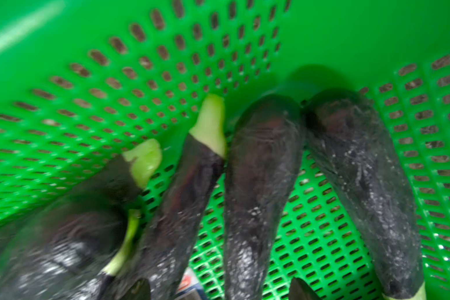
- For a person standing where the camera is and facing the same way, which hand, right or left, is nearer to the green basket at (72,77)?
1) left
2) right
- 1)
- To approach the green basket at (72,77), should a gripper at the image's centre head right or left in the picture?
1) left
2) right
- 1)
